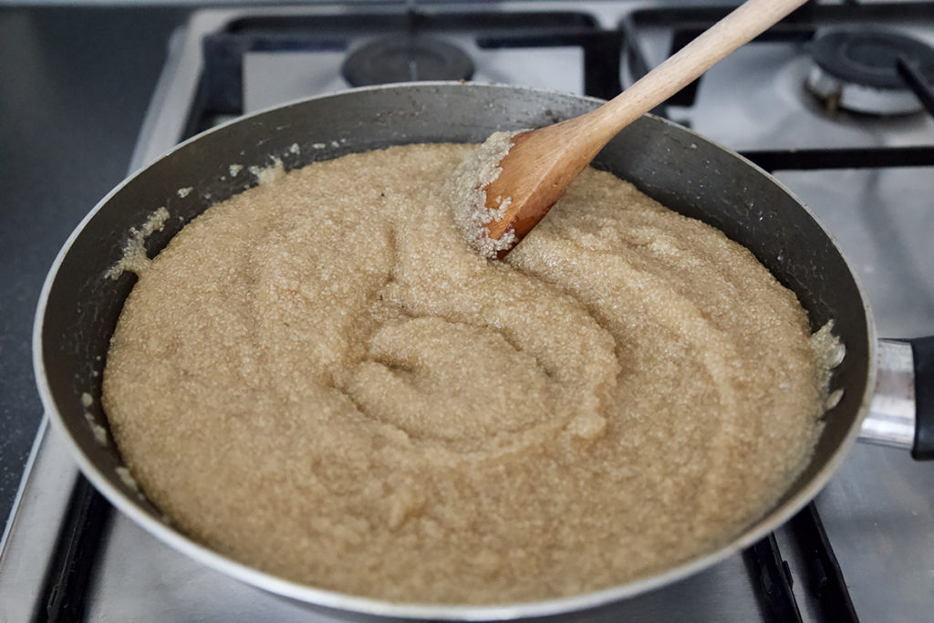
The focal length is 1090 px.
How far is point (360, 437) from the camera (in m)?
0.346
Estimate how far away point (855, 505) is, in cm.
37.4
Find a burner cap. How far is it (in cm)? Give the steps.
Position in the image: (405, 62)
Edges: (344, 64), (470, 60)
Span in pixels = sqrt((470 - 344)**2 + (64 - 60)**2) = 126 px
Physical span ~ 5.9 cm
Depth = focal length * physical span / span in pixels = 1090 * 5.9 / 126 = 51.0 cm
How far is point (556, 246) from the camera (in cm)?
40.1
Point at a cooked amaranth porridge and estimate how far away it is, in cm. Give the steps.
Position in the image: (457, 386)
Edges: (109, 368), (815, 402)
Span in pixels = sqrt((815 - 109)**2 + (402 - 368)**2) = 707 px
Physical span ~ 23.6 cm
Depth = focal length * physical span / span in pixels = 1090 * 23.6 / 707 = 36.4 cm
